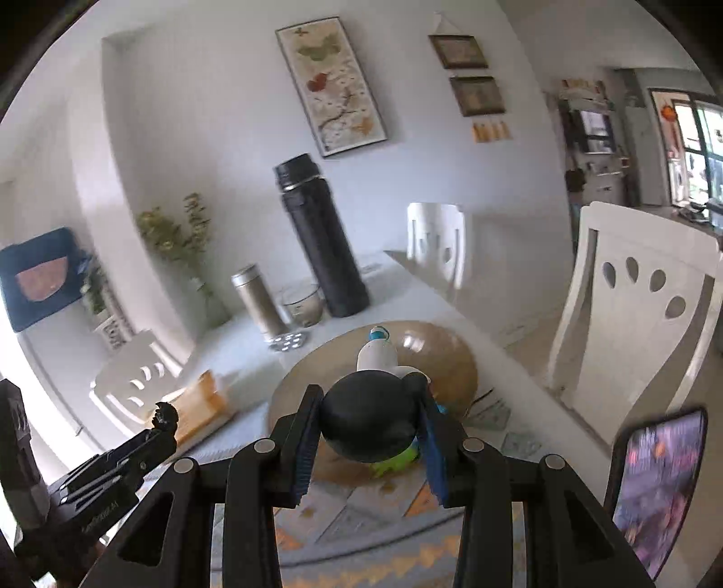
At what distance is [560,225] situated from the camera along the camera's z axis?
1171 millimetres

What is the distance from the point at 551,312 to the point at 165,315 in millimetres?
1929

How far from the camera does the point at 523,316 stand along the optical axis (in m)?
1.37

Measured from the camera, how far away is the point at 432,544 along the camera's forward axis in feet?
0.63

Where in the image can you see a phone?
(655, 484)

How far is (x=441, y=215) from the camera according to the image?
27.44 inches

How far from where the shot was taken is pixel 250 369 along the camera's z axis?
0.59 m

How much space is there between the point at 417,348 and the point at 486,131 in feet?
3.63

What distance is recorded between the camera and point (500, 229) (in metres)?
1.12

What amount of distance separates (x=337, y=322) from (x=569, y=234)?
142.3cm

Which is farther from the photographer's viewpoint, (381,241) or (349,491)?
(381,241)

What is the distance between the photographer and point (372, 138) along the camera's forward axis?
2.804 ft

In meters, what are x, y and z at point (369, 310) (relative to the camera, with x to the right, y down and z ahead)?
(0.013, -0.026, 0.655)

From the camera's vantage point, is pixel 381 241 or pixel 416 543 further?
pixel 381 241

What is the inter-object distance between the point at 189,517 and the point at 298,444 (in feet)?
0.14

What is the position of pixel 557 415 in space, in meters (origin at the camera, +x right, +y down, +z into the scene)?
(0.226, 0.110, 0.255)

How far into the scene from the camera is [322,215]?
1.748ft

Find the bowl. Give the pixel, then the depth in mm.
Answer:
[452, 362], 329 mm

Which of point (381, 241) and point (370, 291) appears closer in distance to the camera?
point (370, 291)
